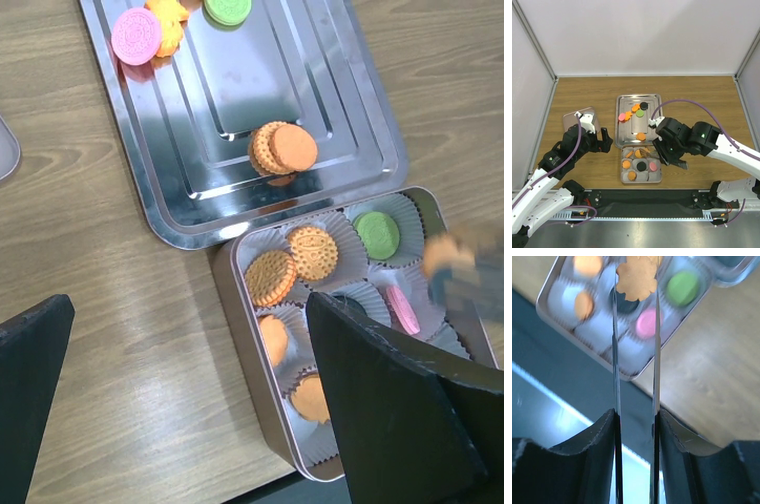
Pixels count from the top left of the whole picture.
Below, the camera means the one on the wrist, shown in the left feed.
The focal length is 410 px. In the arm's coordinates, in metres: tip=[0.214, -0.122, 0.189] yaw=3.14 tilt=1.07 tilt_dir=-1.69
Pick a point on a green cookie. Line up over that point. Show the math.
Green cookie: pixel (376, 233)
Spot straight below the gripper: (143, 318)
Gap right in the image ≈ 0.210 m
Gap up in the image ≈ 0.074 m
Image right, in the arm's axes = (cos(yaw), sin(yaw)) = (cos(3.14), sin(3.14)) = (-1.000, 0.002)
Image up, in the arm's axes = (-sin(yaw), cos(yaw)) = (-0.002, -1.000)
Move = gap right × image right + gap up × image up = 0.210 × (-1.000, 0.002) + 0.074 × (-0.002, -1.000) = (-0.210, -0.074) m
Goal = tip + move = (0.214, -0.122) + (-0.210, -0.074) = (0.004, -0.196) m
Distance to move = √((-0.210)² + (-0.074)²) = 0.223 m
Lined up before the move (within 0.02 m)? 0.223 ≥ 0.02, so no
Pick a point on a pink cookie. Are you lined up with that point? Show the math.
Pink cookie: pixel (399, 310)
Spot straight below the gripper: (143, 318)
Gap right in the image ≈ 0.213 m
Gap up in the image ≈ 0.004 m
Image right, in the arm's axes = (cos(yaw), sin(yaw)) = (cos(3.14), sin(3.14)) = (-1.000, 0.002)
Image up, in the arm's axes = (-sin(yaw), cos(yaw)) = (-0.002, -1.000)
Move = gap right × image right + gap up × image up = 0.213 × (-1.000, 0.002) + 0.004 × (-0.002, -1.000) = (-0.213, -0.004) m
Goal = tip + move = (0.214, -0.122) + (-0.213, -0.004) = (0.001, -0.126) m
Distance to move = √((-0.213)² + (-0.004)²) = 0.213 m
Lined up (within 0.02 m)? 0.213 ≥ 0.02, so no
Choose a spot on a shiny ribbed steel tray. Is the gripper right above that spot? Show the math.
Shiny ribbed steel tray: pixel (273, 74)
Spot straight below the gripper: (143, 318)
Gap right in the image ≈ 0.120 m
Gap up in the image ≈ 0.228 m
Image right, in the arm's axes = (cos(yaw), sin(yaw)) = (cos(3.14), sin(3.14)) = (-1.000, 0.002)
Image up, in the arm's axes = (-sin(yaw), cos(yaw)) = (-0.002, -1.000)
Move = gap right × image right + gap up × image up = 0.120 × (-1.000, 0.002) + 0.228 × (-0.002, -1.000) = (-0.120, -0.228) m
Goal = tip + move = (0.214, -0.122) + (-0.120, -0.228) = (0.094, -0.350) m
Distance to move = √((-0.120)² + (-0.228)²) = 0.258 m
Lined up (within 0.02 m)? 0.258 ≥ 0.02, so no
